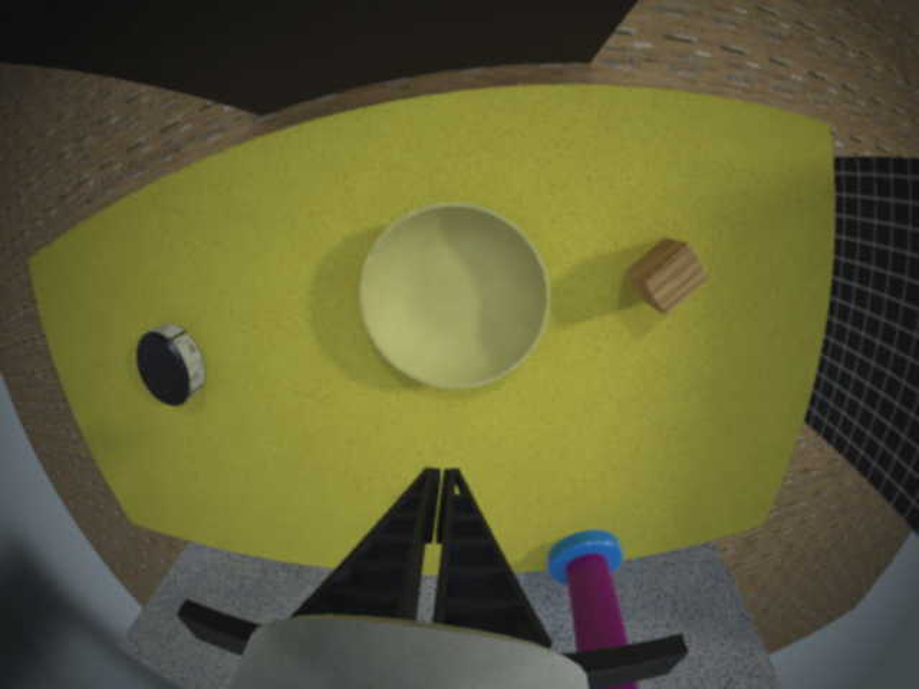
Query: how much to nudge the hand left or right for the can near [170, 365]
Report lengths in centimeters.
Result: Approximately 28.8 centimeters to the left.
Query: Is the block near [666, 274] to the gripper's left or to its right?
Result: right
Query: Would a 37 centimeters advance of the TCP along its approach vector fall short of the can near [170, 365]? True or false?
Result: False.
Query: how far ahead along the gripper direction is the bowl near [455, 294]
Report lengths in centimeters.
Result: That'd be 18.8 centimeters.
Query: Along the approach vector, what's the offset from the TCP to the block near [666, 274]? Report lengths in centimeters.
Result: 14.5 centimeters along the approach axis.
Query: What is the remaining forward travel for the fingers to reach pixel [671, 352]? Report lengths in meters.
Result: 0.187 meters or so.
